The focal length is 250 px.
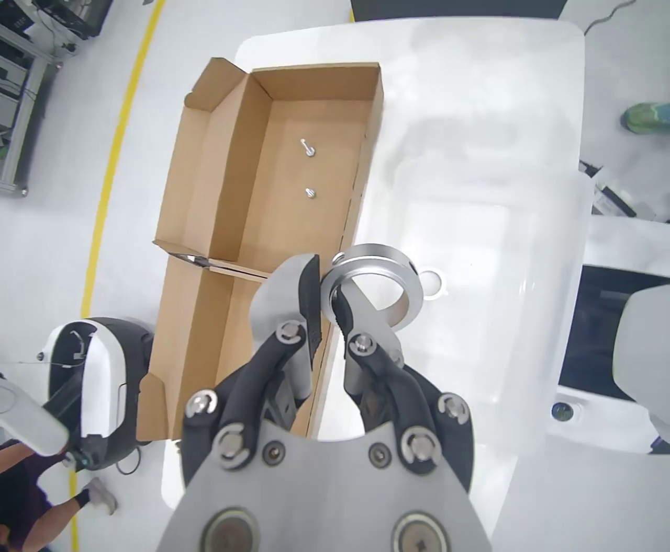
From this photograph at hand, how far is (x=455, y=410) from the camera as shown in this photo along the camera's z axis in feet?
0.237

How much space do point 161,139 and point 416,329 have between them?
6.047 ft

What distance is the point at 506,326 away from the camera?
328 mm

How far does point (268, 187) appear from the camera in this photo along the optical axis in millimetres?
443

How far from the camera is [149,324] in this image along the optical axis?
4.774 ft

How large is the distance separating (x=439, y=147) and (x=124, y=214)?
6.197 ft

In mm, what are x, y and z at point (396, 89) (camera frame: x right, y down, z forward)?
(110, -299, 383)

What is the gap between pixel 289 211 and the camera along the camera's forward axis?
429 mm

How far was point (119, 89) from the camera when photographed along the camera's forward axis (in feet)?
5.293

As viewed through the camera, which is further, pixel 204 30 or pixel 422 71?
pixel 204 30

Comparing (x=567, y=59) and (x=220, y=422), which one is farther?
(x=567, y=59)

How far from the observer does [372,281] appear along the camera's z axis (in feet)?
1.256

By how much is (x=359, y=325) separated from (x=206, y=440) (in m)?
0.062

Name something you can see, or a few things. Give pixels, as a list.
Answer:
- metal ring (373,255)

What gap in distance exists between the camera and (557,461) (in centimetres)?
80.1

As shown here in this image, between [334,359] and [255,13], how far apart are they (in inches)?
76.09

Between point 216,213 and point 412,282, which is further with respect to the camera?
point 216,213

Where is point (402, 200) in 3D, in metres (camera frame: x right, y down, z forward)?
(0.114, -0.117, 0.374)
